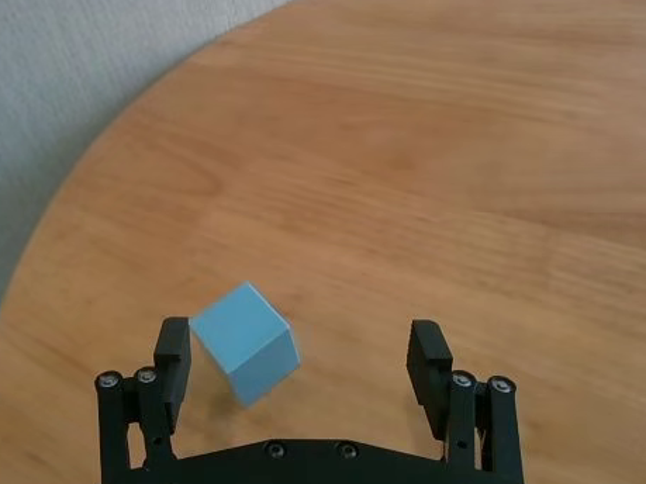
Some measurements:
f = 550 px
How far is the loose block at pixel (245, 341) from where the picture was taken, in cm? 21.0 cm or so.
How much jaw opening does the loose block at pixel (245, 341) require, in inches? The loose block at pixel (245, 341): about 1.2 in.
